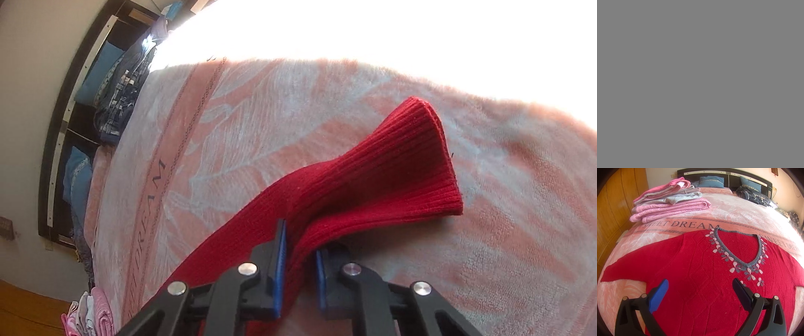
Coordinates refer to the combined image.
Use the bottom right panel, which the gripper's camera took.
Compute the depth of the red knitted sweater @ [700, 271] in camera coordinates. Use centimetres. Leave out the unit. 17.0
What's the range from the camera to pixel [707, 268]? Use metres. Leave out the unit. 0.173
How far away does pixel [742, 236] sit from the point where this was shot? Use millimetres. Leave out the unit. 232
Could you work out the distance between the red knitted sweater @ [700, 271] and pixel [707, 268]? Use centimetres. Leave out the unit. 1.8
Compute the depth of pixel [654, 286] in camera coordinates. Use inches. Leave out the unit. 5.8
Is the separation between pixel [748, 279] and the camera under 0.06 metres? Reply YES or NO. NO
